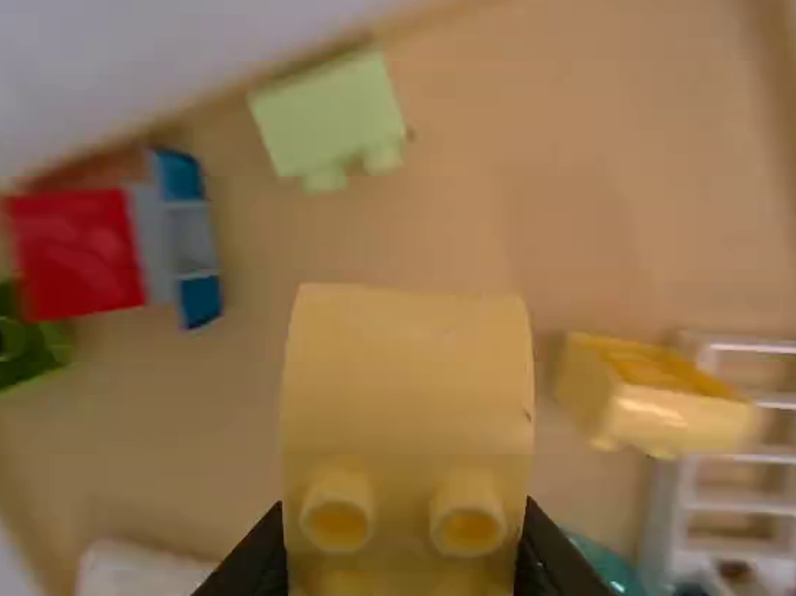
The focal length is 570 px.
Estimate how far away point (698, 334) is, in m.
0.170
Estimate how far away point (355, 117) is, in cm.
13.5
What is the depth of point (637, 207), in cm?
16.5
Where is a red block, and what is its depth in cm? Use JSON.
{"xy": [75, 246], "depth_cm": 15.0}
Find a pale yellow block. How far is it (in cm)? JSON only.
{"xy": [407, 401], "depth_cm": 7.5}
